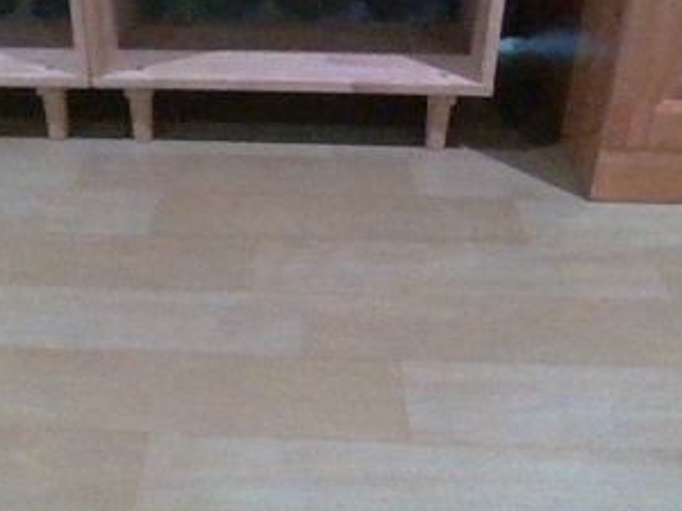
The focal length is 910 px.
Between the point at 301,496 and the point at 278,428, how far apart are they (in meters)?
0.086

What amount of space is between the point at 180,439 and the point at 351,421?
0.535 ft

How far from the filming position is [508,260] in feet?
3.728

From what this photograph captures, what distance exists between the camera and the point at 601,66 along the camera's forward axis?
4.117ft

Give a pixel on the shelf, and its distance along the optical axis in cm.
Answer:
(87, 55), 134.2 cm

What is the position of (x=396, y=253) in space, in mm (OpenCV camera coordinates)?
(66, -3, 1129)

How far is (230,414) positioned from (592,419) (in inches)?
13.71

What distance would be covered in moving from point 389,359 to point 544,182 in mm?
487

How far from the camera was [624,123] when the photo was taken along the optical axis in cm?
125.4

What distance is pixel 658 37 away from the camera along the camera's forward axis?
46.90 inches

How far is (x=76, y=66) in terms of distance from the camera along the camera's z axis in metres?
1.379

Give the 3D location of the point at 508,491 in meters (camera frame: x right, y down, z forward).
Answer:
(0.145, 0.208, 0.813)

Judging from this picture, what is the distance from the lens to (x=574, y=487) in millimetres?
824

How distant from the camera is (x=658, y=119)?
4.102 feet

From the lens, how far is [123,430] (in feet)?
2.746
